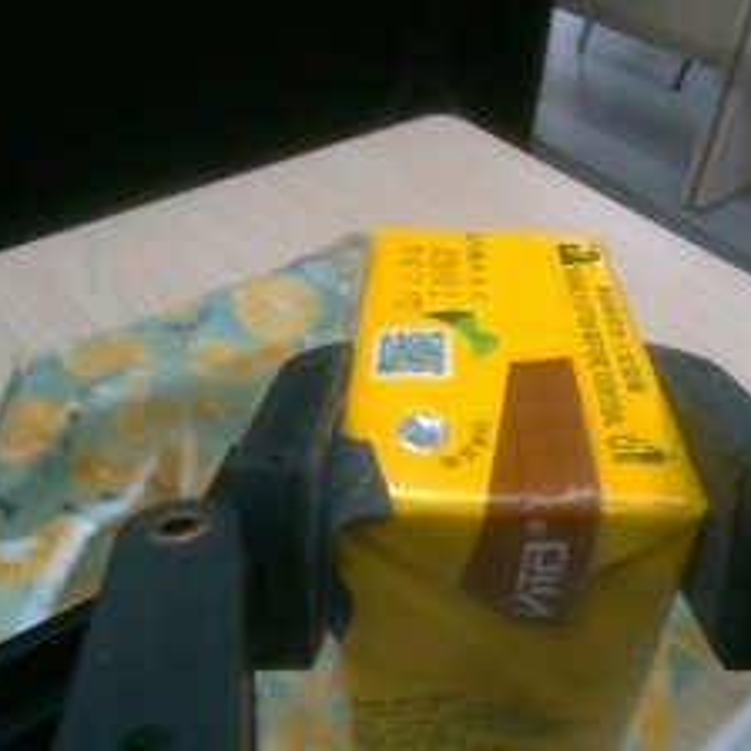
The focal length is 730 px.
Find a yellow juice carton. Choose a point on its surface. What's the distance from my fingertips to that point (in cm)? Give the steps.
Where the fingertips would meet: pixel (482, 391), depth ≈ 11.2 cm
Yellow juice carton: pixel (504, 450), depth ≈ 7.9 cm
Ahead = object depth − fingertip depth = 7.9 − 11.2 = -3.3 cm
Right of the fingertips ≈ 0.0 cm
Down from the fingertips ≈ 0.5 cm
Straight-line distance = √(ahead² + right² + down²) = √((-3.3)² + 0.0² + 0.5²) = 3.3 cm
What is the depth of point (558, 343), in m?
0.095
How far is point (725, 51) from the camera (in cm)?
158.9
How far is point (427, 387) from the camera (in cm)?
8.7
